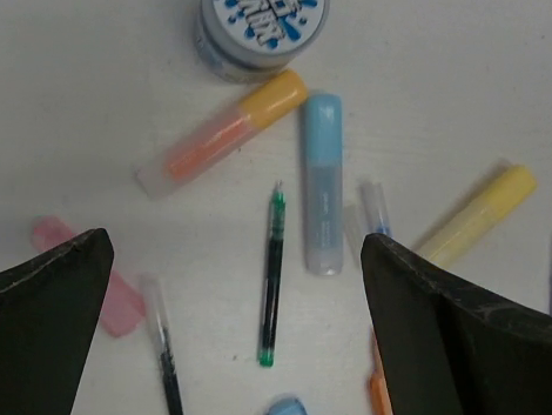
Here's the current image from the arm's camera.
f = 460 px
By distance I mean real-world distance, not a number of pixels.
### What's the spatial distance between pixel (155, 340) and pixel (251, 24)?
That's roughly 20.1 cm.

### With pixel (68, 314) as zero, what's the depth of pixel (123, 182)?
That's about 16.6 cm.

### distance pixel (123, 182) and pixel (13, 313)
About 20.1 cm.

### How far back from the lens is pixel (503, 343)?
6.8 cm, roughly.

